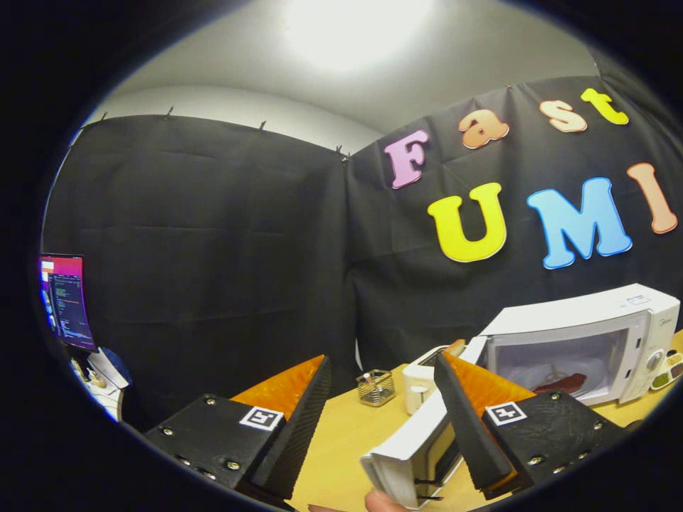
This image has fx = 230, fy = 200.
[request] depth from camera for the white toaster-like appliance near (x=420, y=387)
[reply] About 36.3 centimetres
[request] Say the depth of the point at (x=208, y=250).
[reply] About 83.2 centimetres
[request] Report the depth value at the wooden table near (x=346, y=434).
[reply] About 37.2 centimetres
